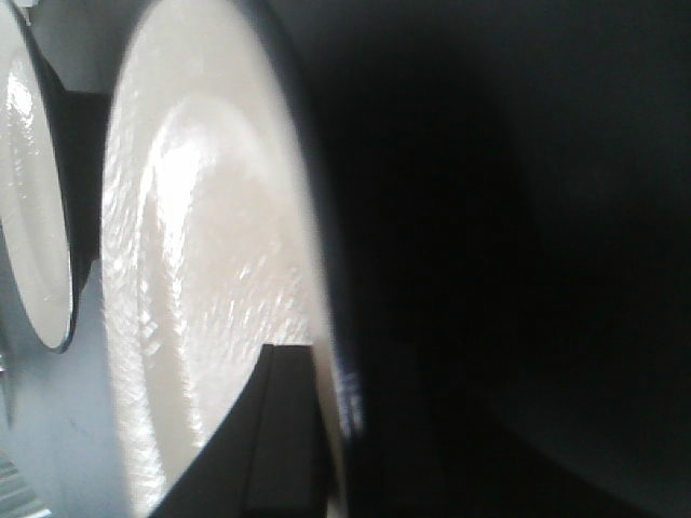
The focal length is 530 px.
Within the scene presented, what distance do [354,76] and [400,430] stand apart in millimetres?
112

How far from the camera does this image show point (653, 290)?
111 millimetres

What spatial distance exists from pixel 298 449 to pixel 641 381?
0.081 metres

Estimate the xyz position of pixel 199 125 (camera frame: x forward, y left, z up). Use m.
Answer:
(0.160, 0.044, 0.035)

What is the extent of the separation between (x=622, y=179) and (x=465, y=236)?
0.127 ft

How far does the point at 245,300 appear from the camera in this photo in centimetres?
17.1

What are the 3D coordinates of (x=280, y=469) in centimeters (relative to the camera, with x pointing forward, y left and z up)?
(6.9, 0.9, -2.9)

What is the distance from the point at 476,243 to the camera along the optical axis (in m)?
0.137

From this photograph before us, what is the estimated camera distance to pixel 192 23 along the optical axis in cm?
13.1

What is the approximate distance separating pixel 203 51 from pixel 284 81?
4.5cm

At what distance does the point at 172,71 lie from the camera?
0.499ft

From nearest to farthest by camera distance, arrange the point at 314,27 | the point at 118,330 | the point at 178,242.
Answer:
the point at 314,27 < the point at 178,242 < the point at 118,330

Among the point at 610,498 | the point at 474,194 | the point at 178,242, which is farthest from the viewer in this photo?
the point at 178,242

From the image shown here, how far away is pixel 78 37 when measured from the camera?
1.165 feet

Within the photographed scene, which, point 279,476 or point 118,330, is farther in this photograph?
point 118,330

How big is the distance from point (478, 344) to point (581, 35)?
7.6cm

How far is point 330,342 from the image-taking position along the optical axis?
87 millimetres

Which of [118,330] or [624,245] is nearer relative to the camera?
[624,245]

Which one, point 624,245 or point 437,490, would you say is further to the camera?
point 624,245

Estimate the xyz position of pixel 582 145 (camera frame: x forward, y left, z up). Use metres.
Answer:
(0.116, -0.051, 0.021)

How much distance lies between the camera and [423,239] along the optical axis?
0.144 m

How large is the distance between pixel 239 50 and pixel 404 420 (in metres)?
0.090

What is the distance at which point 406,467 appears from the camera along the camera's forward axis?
67mm
